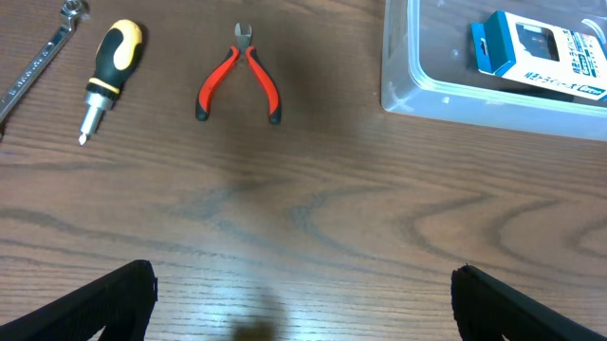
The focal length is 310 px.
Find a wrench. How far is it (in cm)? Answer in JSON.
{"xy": [15, 91], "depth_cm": 27.4}
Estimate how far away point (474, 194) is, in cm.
32.7
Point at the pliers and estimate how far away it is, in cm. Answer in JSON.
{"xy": [243, 47], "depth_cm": 31.4}
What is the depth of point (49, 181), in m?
0.27
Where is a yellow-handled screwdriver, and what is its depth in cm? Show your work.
Pixel: (120, 47)
Endpoints: (80, 129), (134, 22)
Span in the image = √((134 - 80)² + (129 - 22)²) = 120 px
Physical span ≈ 10.8 cm
Distance = focal length × physical span / span in the image = 310 × 10.8 / 120 = 27.9 cm
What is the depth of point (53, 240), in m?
0.27
